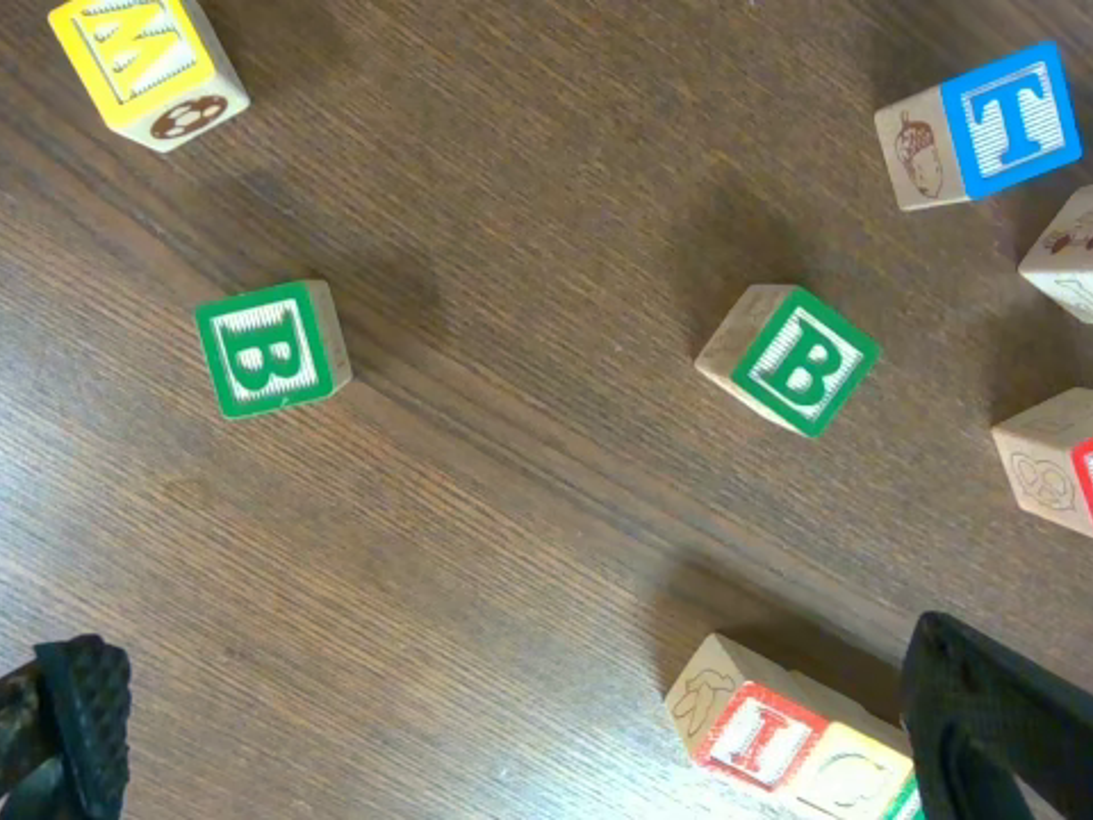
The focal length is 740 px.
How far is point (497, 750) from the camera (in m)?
0.242
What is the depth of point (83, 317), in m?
0.216
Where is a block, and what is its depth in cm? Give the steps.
Location: (975, 135)
Edge pixels: (959, 78), (1003, 188)
Size in the image = √((1003 − 959)² + (188 − 78)²) = 118 px
Physical size ≈ 3.0 cm
Distance from the camera = focal length × physical size ÷ size in the image = 740 × 3.0 ÷ 118 = 18.8 cm
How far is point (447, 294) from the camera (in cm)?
21.8
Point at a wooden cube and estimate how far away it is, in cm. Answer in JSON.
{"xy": [1091, 447], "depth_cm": 19.9}
